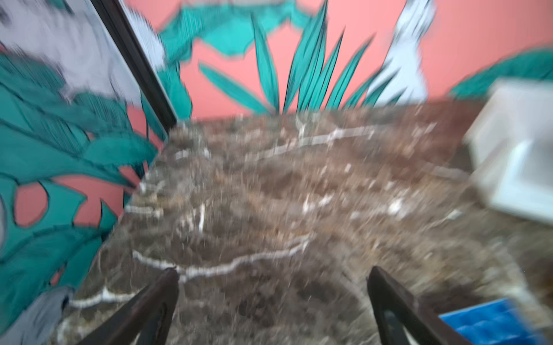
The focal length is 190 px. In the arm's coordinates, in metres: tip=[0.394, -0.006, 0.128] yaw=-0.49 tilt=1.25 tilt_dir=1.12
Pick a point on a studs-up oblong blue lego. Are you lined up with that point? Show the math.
Studs-up oblong blue lego: at (490, 324)
Where the gripper would land, going straight down: (286, 325)
Offset right in the picture ≈ 0.157 m
Offset up in the picture ≈ -0.008 m
Picture right, in the arm's axes = (cos(yaw), sin(yaw)) = (cos(-0.49), sin(-0.49)) = (0.882, -0.471)
Picture up, in the arm's axes = (-sin(yaw), cos(yaw)) = (0.471, 0.882)
Move = offset right × picture right + offset up × picture up = 0.157 × (0.882, -0.471) + (-0.008) × (0.471, 0.882) = (0.135, -0.081) m
Target = tip + move = (0.394, -0.006) + (0.135, -0.081) = (0.529, -0.087) m
Length of the move = √(0.135² + (-0.081)²) = 0.157 m
Lined up (within 0.02 m)? 0.157 ≥ 0.02, so no
